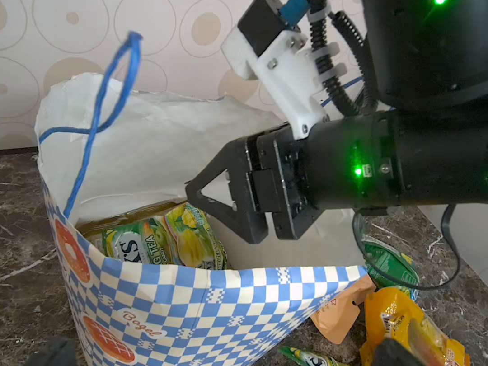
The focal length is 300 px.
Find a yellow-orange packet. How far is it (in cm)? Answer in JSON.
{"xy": [397, 320], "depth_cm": 43.4}
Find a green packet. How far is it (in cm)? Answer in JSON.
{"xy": [382, 256], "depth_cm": 53.9}
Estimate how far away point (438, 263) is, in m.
0.645
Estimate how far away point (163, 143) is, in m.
0.400
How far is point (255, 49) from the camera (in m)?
0.203
